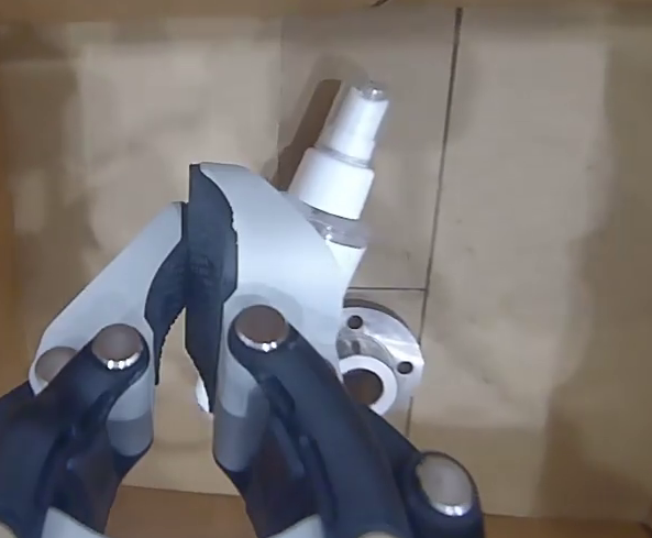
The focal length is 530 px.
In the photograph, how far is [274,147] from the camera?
0.678 feet

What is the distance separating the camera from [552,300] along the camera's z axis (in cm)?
23.7

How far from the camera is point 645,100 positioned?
0.684 ft

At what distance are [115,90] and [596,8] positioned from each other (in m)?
0.175

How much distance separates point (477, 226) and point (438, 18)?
80 millimetres

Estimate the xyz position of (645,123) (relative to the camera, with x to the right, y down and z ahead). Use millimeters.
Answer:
(113, -52, 212)

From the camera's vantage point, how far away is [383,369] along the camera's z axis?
21.8cm

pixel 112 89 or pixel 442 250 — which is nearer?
pixel 112 89

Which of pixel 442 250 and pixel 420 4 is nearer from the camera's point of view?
pixel 420 4

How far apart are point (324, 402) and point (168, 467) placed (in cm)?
20.3

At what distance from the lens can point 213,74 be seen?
0.637 ft

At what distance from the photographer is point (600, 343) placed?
0.246m

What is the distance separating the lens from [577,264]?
23.2 centimetres

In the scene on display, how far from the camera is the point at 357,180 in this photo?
7.20 inches

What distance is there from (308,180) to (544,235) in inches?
3.99

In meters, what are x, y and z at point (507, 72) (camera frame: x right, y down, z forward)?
(0.063, -0.070, 0.201)

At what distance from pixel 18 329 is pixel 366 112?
6.93 inches

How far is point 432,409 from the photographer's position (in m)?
0.251

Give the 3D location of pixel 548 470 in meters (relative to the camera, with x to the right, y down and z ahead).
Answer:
(0.094, 0.089, 0.267)

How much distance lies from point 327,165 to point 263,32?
59 mm
